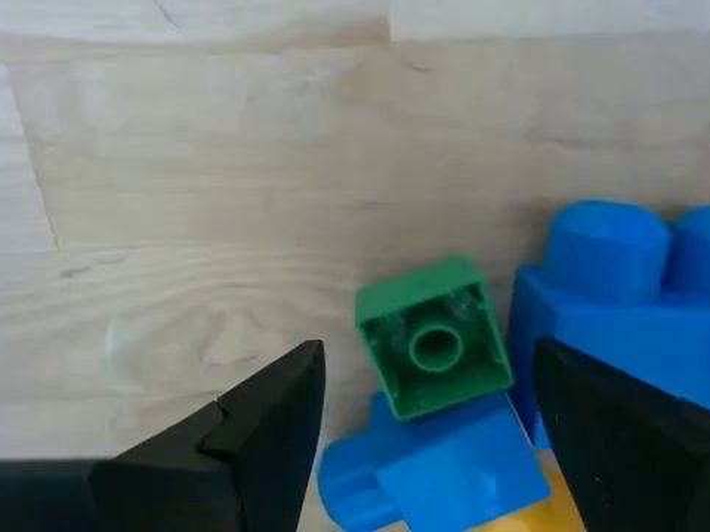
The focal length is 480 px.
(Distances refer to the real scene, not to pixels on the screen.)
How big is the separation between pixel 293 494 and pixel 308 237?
2.49 inches

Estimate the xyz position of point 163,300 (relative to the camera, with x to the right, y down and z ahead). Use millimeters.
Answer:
(-51, 9, 131)

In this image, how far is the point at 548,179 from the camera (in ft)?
0.388

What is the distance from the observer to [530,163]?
117 mm

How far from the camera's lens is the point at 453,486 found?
0.112 metres

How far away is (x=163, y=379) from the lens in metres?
0.140

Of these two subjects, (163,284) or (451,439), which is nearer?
(451,439)

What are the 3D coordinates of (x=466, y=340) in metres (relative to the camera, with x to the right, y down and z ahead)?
(0.027, 0.018, 0.113)

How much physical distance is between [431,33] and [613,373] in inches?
3.21

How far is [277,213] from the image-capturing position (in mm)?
123

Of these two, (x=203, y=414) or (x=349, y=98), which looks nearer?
(x=203, y=414)

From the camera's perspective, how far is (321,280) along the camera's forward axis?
129mm

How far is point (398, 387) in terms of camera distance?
0.115 meters

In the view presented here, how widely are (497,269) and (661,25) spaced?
0.068 meters

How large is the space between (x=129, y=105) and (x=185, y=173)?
0.019 metres

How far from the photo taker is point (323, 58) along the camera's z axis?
0.362 ft

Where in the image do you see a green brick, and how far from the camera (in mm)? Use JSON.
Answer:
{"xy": [432, 339], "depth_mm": 114}
